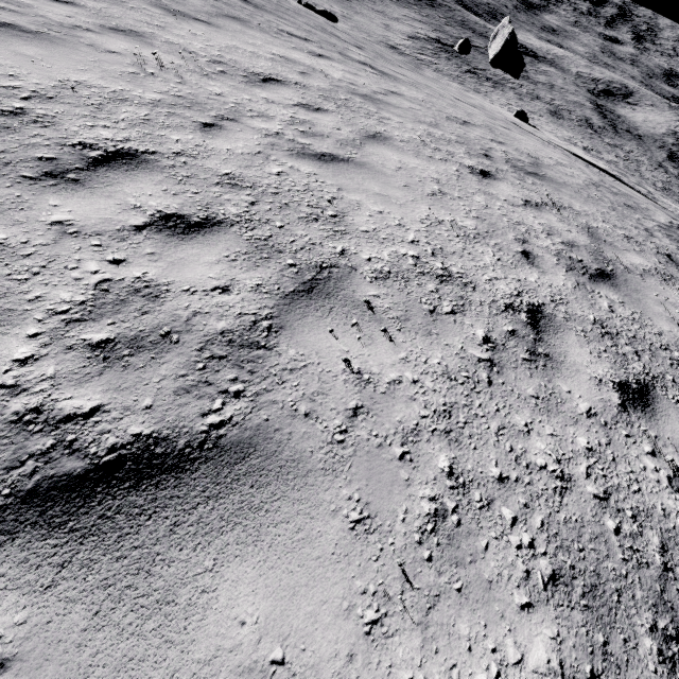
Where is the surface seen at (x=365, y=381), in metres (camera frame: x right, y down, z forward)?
(0.17, 0.27, 2.16)

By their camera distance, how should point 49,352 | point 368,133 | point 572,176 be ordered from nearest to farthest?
point 49,352, point 368,133, point 572,176

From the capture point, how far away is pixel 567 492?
2.10 meters

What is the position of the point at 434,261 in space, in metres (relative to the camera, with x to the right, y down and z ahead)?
(0.95, -0.78, 3.39)

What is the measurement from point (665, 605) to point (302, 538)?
2.03 meters

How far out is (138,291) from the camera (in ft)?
7.03

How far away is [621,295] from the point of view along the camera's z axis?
442cm

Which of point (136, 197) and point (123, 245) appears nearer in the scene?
point (123, 245)

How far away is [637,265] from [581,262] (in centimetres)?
167

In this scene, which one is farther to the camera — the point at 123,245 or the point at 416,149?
the point at 416,149

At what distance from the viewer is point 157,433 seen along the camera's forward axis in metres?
1.62

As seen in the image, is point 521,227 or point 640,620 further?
point 521,227

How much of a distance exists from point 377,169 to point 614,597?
4.67 m

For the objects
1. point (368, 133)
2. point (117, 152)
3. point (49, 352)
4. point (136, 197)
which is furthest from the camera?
point (368, 133)

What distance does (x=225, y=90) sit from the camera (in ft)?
16.0

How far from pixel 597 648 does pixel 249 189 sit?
3.92 m

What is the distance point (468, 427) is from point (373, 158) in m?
4.08

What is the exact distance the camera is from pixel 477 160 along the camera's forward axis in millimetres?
6668

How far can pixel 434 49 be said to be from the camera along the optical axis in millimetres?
43312

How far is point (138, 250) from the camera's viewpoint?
2365 millimetres

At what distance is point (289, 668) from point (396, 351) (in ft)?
5.65

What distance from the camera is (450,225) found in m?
4.11

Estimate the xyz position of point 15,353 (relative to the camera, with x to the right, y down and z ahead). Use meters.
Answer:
(-1.61, 0.07, 1.69)
